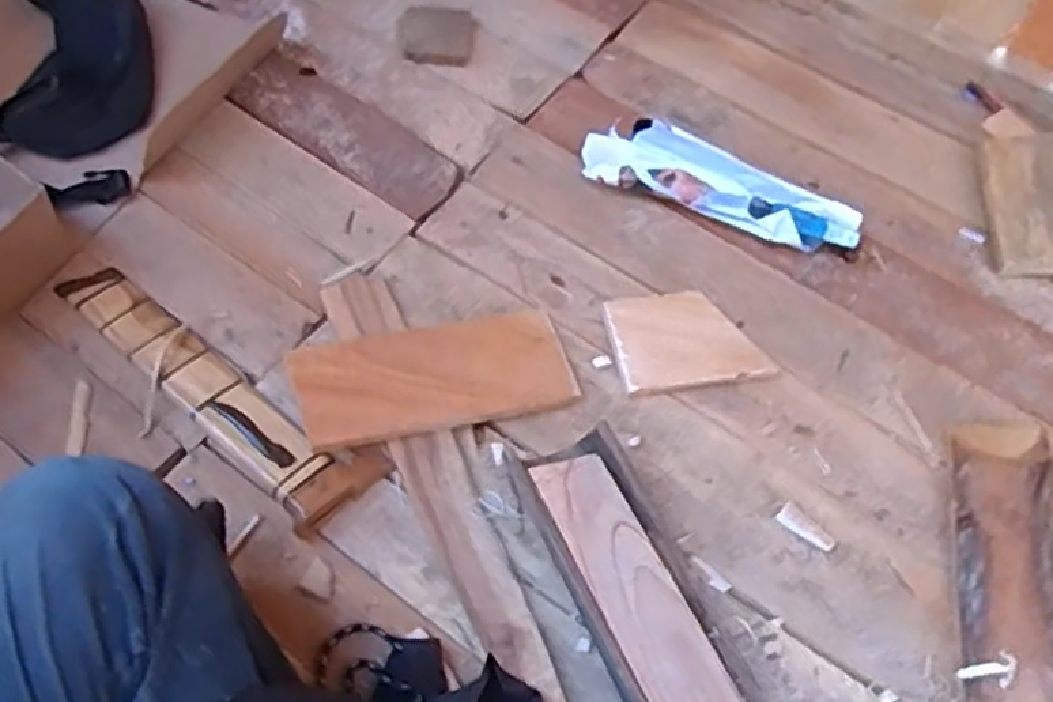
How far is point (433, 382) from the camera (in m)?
0.769
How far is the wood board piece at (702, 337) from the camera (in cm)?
80.7
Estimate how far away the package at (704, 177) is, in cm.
88.1
